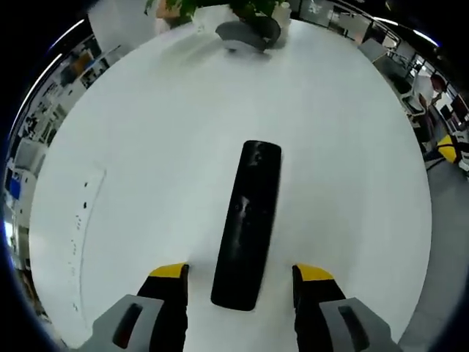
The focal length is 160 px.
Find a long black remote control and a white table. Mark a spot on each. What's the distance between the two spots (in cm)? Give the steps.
Long black remote control: at (248, 224), depth ≈ 12.3 cm
White table: at (146, 161), depth ≈ 15.6 cm
Gap across the image ≈ 13.1 cm
Depth gap = 15.6 − 12.3 = 3.3 cm
Straight-line distance = √(gap across the image² + depth gap²) = √(13.1² + 3.3²) = 13.5 cm
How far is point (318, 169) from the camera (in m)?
0.15
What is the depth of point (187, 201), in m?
0.14
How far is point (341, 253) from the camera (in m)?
0.12
